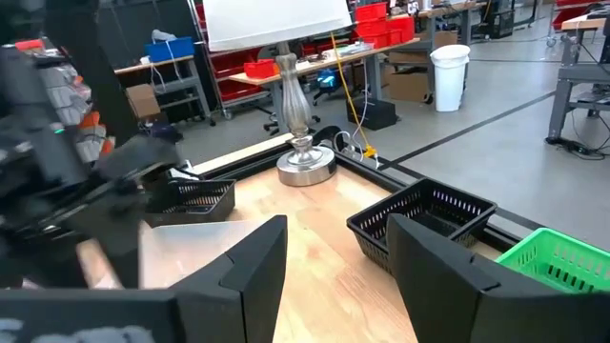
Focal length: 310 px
(1) To make more packing room between the gripper and the white-shaded lamp @ (249, 23), which direction should the white-shaded lamp @ (249, 23) be pushed, as seen from the camera, right or left?
Solution: Left
(2) Of the two upright gridlines in a rule-of-thirds overlay, which one, right or left, is closer to the black basket @ (448, 210)?
Solution: Right
